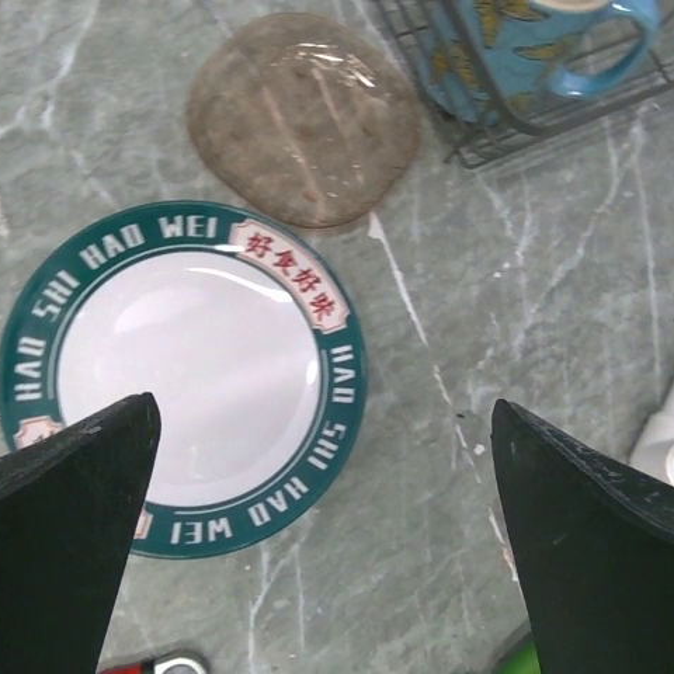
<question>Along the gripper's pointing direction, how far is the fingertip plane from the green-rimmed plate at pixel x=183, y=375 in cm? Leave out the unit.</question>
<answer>12.5</answer>
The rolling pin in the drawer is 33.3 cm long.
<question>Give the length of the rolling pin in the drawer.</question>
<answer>33.3 cm</answer>
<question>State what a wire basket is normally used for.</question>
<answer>A wire basket is normally used for holding or storing items.</answer>
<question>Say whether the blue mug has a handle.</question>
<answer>Yes, the blue mug has a handle.</answer>
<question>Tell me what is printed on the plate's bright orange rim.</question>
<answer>The rim is actually dark green, and it has the words "HAO SHI HAO WEI" and some Chinese characters on it.</answer>
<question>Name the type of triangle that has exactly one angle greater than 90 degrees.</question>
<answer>It is called an obtuse triangle.</answer>
